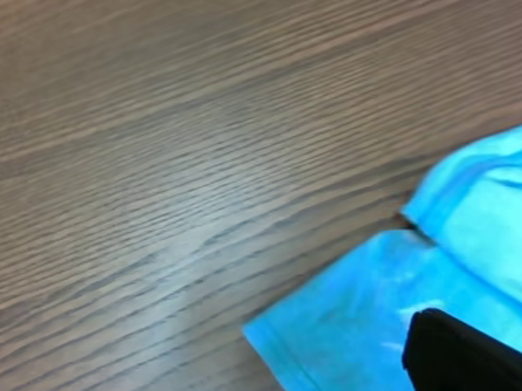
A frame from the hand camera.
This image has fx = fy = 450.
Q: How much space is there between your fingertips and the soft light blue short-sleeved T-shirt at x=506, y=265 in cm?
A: About 21.7 cm
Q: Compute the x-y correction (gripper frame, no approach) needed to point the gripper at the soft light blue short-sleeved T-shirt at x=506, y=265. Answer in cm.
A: Right by 16.4 cm, down by 7.4 cm
